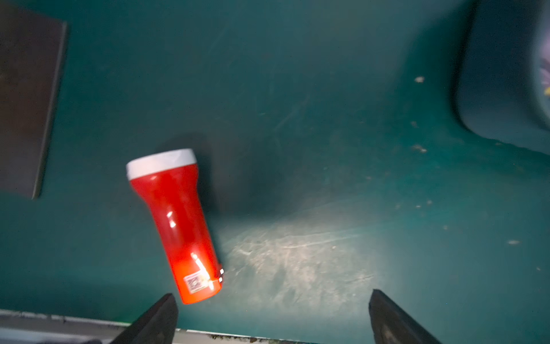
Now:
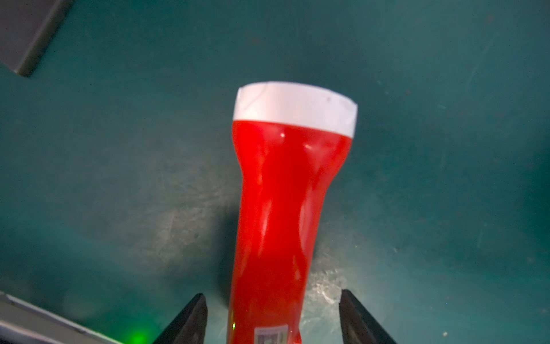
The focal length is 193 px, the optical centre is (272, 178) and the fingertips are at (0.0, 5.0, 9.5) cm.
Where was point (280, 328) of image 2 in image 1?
[197, 272]
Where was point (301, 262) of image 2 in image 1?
[195, 228]
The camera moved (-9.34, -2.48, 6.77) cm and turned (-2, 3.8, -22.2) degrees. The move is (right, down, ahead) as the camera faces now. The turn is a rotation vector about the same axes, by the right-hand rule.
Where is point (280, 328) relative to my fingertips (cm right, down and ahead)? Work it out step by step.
In image 1: (197, 272)
Lens distortion: small
With the camera's turn undone = (197, 272) rotated by (2, -3.8, 22.2) degrees = (154, 229)
Shift in x = 154 − 280 = -126 px
Pixels from centre = 154 − 272 = -118 px
Depth = (focal length × move right − pixels from centre × move ahead) / shift = (193 × (-9.34) − (-118) × 6.77) / (-126) = (-1802.62 − (-798.86)) / (-126) = -1003.76 / (-126) = 8.0 cm
Right of the camera ≈ 0.3 cm
Down from the camera ≈ 5.8 cm
From the fingertips = (right, down, depth) − fingertips = (0.3, 5.8, 8.0) − (0.0, 5.0, 9.5) = (0.3, 0.8, -1.5) cm
Would closing now pinch that exact spot? yes
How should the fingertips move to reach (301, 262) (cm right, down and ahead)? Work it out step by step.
In image 1: (195, 228)
Lens distortion: small
With the camera's turn undone = (195, 228) rotated by (2, -3.8, 22.2) degrees = (168, 186)
Shift in x = 168 − 301 = -133 px
Pixels from centre = 168 − 272 = -104 px
Depth = (focal length × move right − pixels from centre × move ahead) / shift = (193 × (-9.34) − (-104) × 6.77) / (-133) = (-1802.62 − (-704.08)) / (-133) = -1098.54 / (-133) = 8.3 cm
Right of the camera ≈ 1.2 cm
Down from the camera ≈ 3.4 cm
From the fingertips = (right, down, depth) − fingertips = (1.2, 3.4, 8.3) − (0.0, 5.0, 9.5) = (1.2, -1.6, -1.2) cm
Would closing now pinch that exact spot? no
